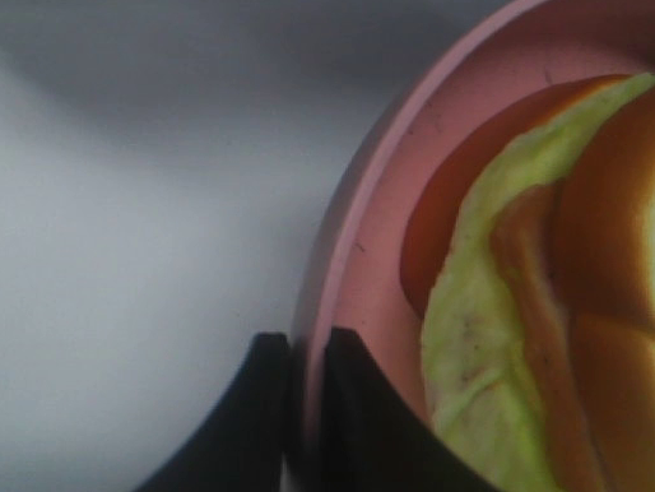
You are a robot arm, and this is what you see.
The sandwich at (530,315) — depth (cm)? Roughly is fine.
13
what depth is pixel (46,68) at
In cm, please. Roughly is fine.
24
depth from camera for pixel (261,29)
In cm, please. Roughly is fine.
29
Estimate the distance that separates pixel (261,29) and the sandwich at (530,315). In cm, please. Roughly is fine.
21
